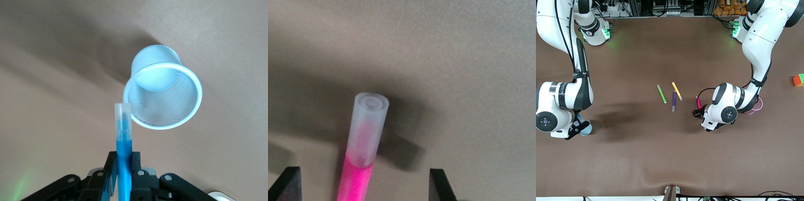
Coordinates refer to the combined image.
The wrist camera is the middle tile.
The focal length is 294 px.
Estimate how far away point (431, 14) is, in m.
0.116
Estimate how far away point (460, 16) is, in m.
0.117
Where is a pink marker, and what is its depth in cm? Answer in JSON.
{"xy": [354, 197], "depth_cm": 15.3}
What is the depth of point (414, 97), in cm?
13.8
